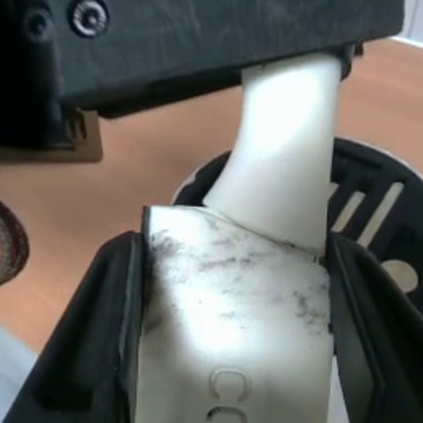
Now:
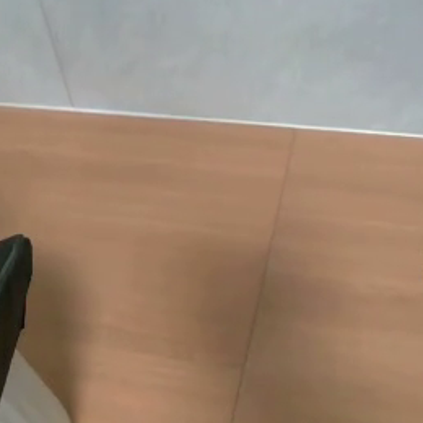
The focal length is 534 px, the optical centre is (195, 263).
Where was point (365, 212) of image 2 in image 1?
out of view
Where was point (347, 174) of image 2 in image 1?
out of view
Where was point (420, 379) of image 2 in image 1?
out of view
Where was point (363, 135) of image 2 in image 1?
out of view
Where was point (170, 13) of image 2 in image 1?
out of view
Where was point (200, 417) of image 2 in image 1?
out of view
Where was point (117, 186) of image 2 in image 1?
out of view
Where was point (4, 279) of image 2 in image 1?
on the gripper
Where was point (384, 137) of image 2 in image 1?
out of view
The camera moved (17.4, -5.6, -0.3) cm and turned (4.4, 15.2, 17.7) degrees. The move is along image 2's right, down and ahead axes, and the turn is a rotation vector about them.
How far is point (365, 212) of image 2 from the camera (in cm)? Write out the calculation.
Same point in image 1: out of view, so can't triangulate
Depth by eye ≈ 58.7 cm
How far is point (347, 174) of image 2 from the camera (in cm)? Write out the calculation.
Same point in image 1: out of view, so can't triangulate
Depth by eye ≈ 61.8 cm
